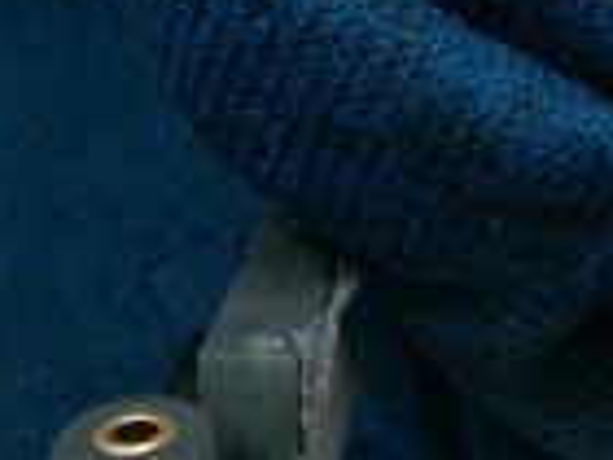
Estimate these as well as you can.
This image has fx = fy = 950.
> Is the spot at pixel (41, 212) less than 10 inches out from the lens?
yes
> Where along the depth axis is the spot at pixel (540, 343), counting from the camera?
~4 inches
> How far off is the spot at pixel (212, 15) from whoever took this picture?
~3 inches
> How big is the depth gap between the spot at pixel (45, 15) and the spot at pixel (558, 10)?
~5 inches
